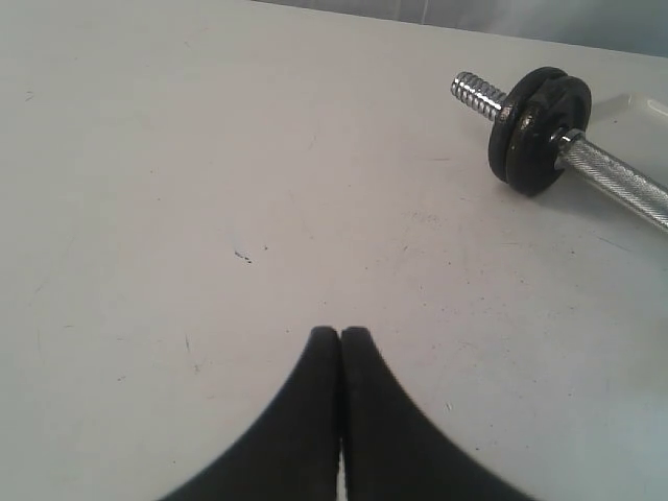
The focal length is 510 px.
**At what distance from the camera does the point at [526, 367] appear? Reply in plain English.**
The point at [526, 367] is at a depth of 280 millimeters.

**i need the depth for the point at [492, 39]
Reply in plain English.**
The point at [492, 39] appears at a camera distance of 697 millimeters.

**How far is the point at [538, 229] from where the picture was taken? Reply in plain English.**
The point at [538, 229] has a depth from the camera of 385 millimeters.

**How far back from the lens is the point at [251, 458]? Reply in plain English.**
Measured from the camera, the point at [251, 458] is 69 millimeters away.

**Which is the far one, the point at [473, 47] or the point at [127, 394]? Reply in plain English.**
Looking at the point at [473, 47] and the point at [127, 394], the one further back is the point at [473, 47].

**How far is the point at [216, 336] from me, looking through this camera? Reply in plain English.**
The photo places the point at [216, 336] at a depth of 265 millimeters.

